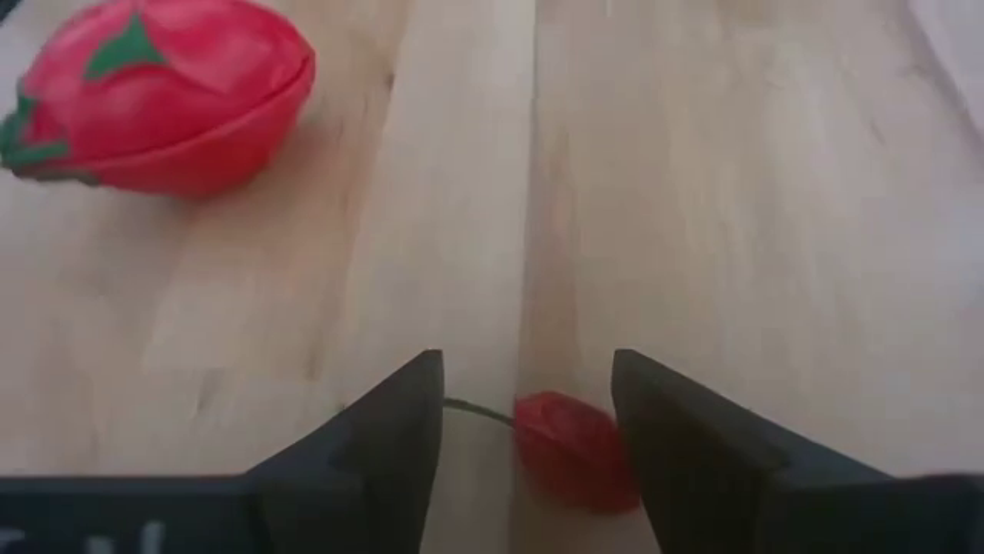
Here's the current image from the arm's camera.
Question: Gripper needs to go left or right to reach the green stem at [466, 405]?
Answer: Left!

